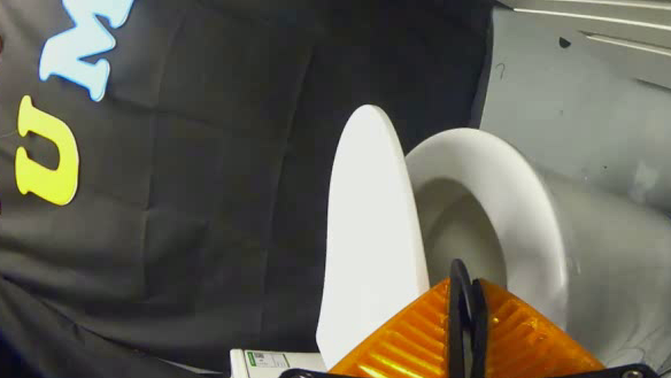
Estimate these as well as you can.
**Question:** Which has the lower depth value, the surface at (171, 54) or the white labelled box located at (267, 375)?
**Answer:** white labelled box located at (267, 375)

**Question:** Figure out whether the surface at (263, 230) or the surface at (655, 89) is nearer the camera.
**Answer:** surface at (655, 89)

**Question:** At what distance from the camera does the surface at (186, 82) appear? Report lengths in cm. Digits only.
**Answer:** 87.3

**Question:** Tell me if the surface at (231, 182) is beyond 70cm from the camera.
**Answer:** yes

